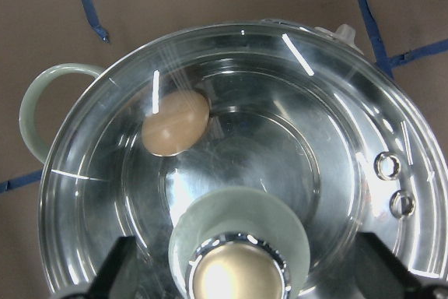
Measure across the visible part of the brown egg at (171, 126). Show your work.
Physical size ~ 6.0 cm
Edge pixels: (148, 150), (202, 96)
Size in pixels = sqrt((202 - 148)**2 + (150 - 96)**2) = 76 px
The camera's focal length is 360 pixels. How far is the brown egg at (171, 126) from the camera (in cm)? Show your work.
Depth = focal length * physical size / size in pixels = 360 * 6.0 / 76 = 28.4 cm
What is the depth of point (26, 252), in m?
0.365
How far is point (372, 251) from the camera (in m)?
0.129
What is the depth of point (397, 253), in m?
0.217
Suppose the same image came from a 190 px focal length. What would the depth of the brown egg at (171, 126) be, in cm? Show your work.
Depth = focal length * physical size / size in pixels = 190 * 6.0 / 76 = 15.0 cm
